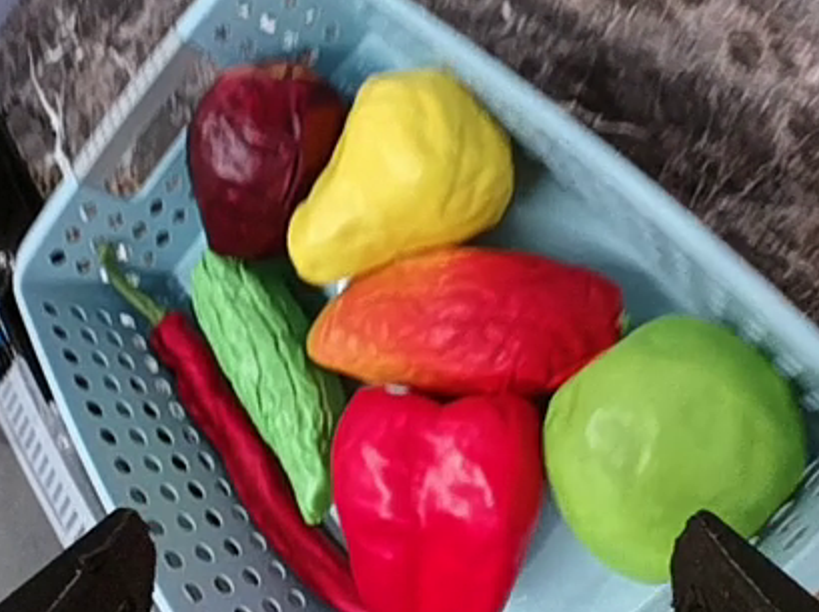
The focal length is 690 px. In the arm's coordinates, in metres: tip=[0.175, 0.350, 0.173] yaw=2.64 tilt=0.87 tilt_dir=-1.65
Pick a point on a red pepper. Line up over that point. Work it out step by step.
Red pepper: pixel (437, 483)
Spot straight below the gripper: (564, 497)
Gap right in the image ≈ -0.038 m
Gap up in the image ≈ 0.004 m
Image right, in the arm's axes = (cos(yaw), sin(yaw)) = (cos(2.64), sin(2.64)) = (-0.877, 0.481)
Image up, in the arm's axes = (-sin(yaw), cos(yaw)) = (-0.481, -0.877)
Move = gap right · image right + gap up · image up = -0.038 · (-0.877, 0.481) + 0.004 · (-0.481, -0.877) = (0.031, -0.022) m
New position = tip + move = (0.175, 0.350) + (0.031, -0.022) = (0.206, 0.328) m
Distance to move = √(0.031² + (-0.022)²) = 0.038 m
Lined up before moving (within 0.02 m)? 0.038 ≥ 0.02, so no
